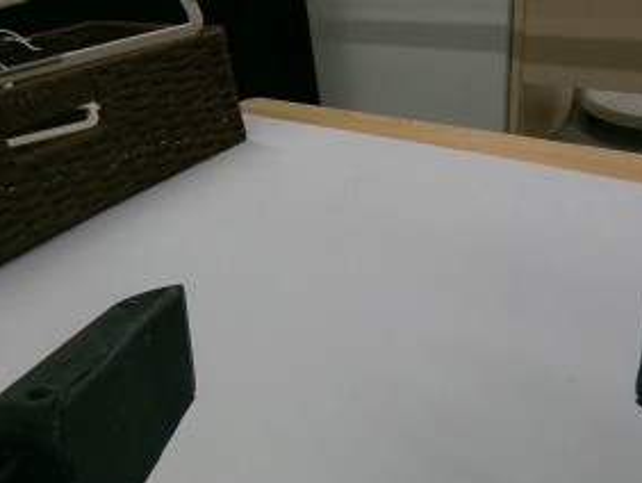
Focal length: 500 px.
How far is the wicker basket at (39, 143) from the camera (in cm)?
39.0
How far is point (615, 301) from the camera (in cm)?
29.3
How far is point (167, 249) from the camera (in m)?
0.40
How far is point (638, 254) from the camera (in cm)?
32.4
